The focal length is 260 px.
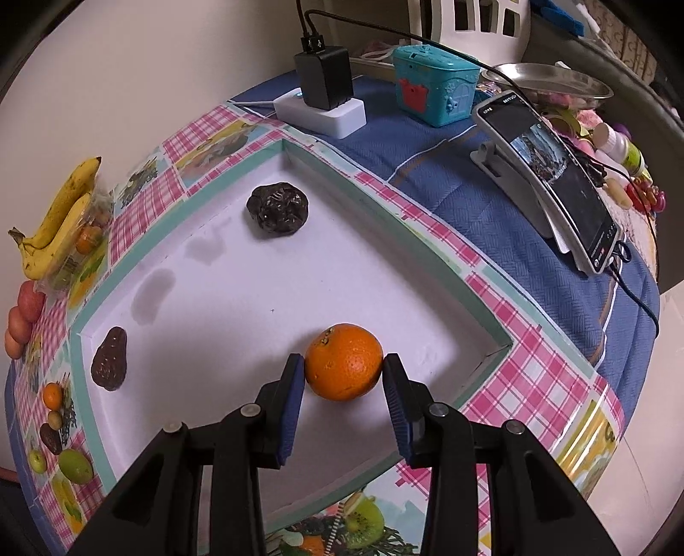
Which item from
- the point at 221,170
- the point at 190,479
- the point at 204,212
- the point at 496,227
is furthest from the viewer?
the point at 221,170

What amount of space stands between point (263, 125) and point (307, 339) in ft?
0.834

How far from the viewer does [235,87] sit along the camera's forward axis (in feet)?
1.089

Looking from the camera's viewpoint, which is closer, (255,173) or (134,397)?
(134,397)

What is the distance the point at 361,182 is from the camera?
0.641 feet

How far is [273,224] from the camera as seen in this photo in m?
0.160

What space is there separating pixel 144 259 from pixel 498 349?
0.876 ft

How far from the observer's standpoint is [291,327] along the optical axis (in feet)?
0.499

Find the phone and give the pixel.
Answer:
(555,175)

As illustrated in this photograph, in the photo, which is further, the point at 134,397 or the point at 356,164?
the point at 356,164

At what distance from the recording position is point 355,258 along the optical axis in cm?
16.4

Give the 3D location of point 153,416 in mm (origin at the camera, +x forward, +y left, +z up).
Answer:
(139, 135, -89)

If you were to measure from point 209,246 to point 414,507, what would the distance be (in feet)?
0.744

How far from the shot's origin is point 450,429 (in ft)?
0.213

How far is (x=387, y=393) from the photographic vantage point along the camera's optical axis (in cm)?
10.3

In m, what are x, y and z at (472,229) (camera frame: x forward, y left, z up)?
(0.164, -0.092, 0.045)

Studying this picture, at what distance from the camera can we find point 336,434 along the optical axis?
125 mm
